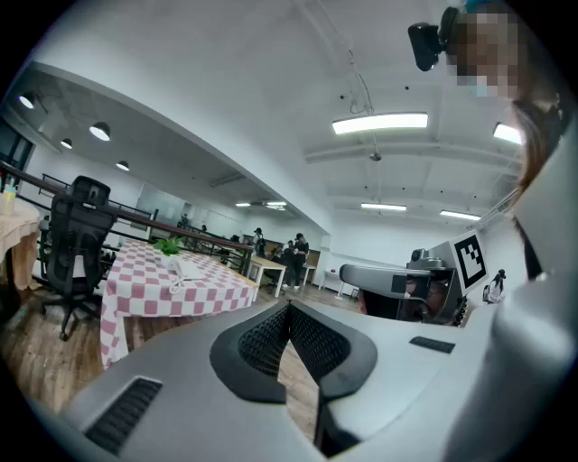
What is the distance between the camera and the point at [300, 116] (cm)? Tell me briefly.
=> That's 217 centimeters.
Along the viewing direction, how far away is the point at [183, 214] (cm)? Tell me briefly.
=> The camera is 608 centimeters from the point at [183, 214].
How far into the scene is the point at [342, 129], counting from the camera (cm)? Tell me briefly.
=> It's roughly 155 centimeters from the lens.
